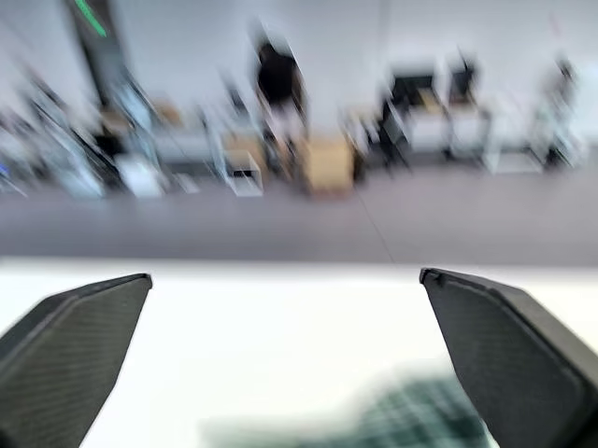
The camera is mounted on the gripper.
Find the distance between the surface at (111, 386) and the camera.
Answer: 3.2 in
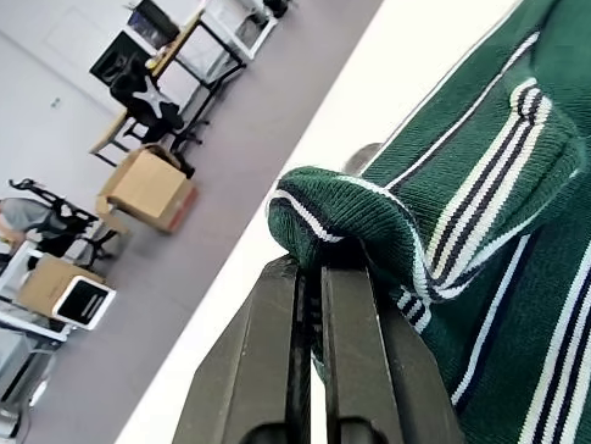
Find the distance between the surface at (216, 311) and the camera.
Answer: 15.0 in
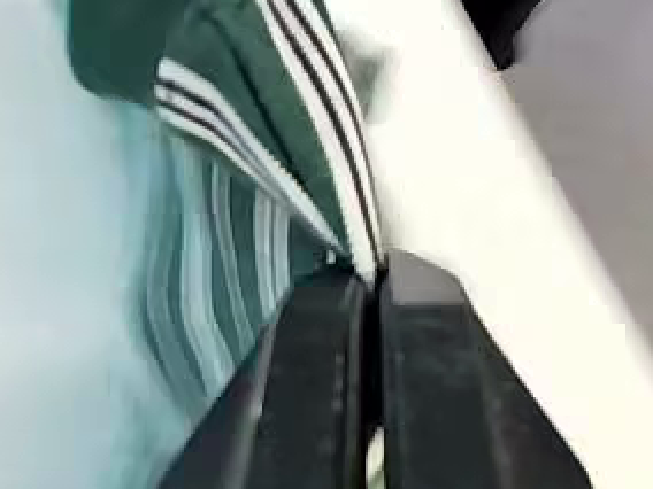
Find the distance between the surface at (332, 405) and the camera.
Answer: 2.6 in
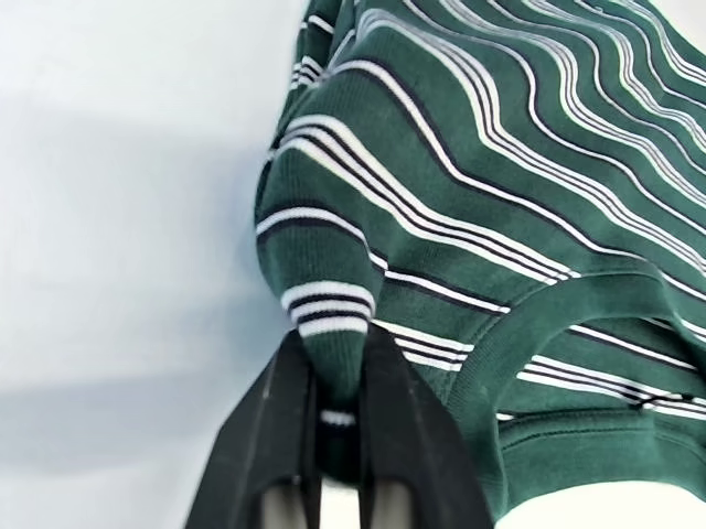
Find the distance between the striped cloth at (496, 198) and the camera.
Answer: 5.0 in
